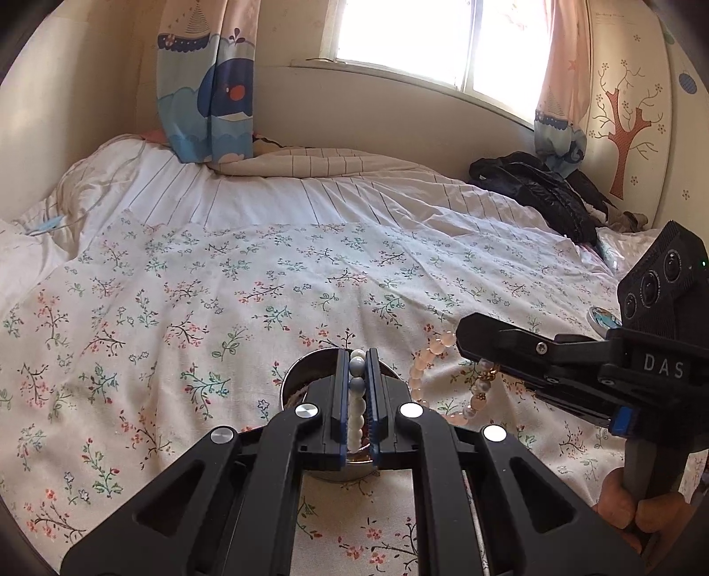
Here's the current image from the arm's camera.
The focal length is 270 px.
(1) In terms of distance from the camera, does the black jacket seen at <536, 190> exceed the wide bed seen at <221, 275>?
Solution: yes
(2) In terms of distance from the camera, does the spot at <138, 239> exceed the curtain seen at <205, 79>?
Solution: no
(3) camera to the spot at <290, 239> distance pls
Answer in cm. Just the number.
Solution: 45.6
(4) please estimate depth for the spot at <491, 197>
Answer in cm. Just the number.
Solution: 75.4
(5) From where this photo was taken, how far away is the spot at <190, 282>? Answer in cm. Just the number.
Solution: 32.3
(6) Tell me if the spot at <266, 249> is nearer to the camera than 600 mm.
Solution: yes
